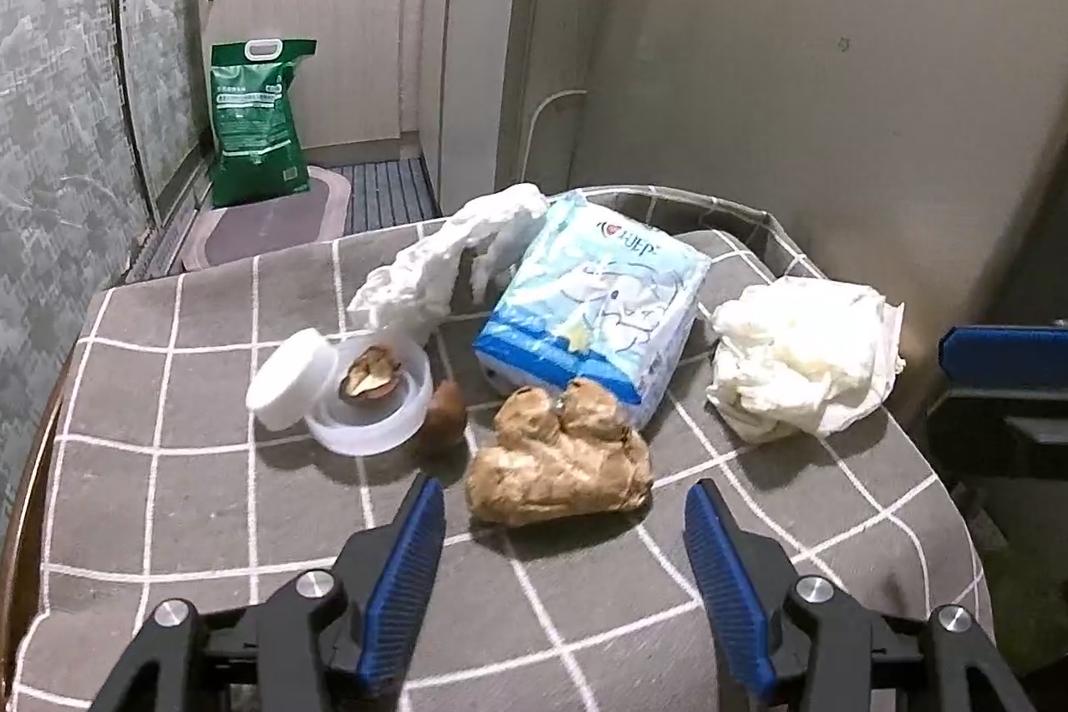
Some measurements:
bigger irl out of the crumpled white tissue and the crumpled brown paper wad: the crumpled white tissue
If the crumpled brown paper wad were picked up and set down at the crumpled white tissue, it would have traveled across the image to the right.
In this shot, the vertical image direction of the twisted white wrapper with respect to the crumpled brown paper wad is up.
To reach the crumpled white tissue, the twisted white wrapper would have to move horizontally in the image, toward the right.
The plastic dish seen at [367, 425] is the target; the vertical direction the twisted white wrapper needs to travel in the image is down.
